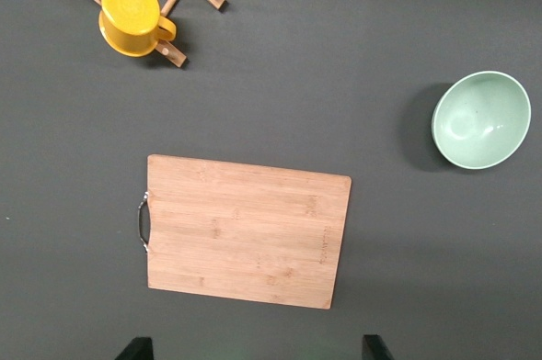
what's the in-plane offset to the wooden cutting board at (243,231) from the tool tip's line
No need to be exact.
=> 5 centimeters to the left and 1 centimeter up
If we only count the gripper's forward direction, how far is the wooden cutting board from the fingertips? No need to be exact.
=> 44 centimeters
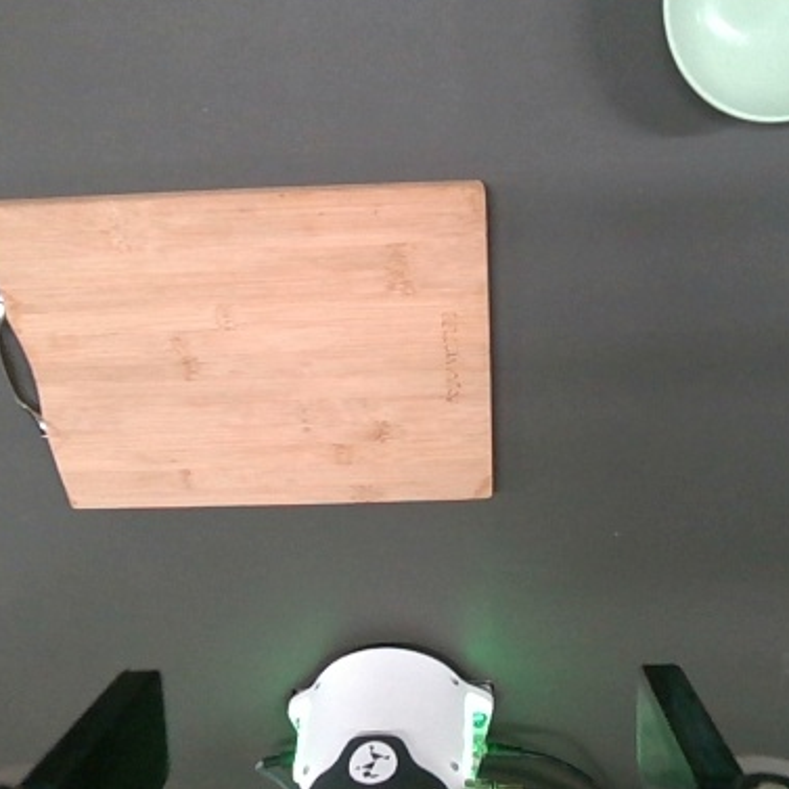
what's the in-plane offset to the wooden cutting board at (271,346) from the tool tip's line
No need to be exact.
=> 12 centimeters to the left and 7 centimeters up
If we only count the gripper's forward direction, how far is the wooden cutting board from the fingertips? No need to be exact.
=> 41 centimeters
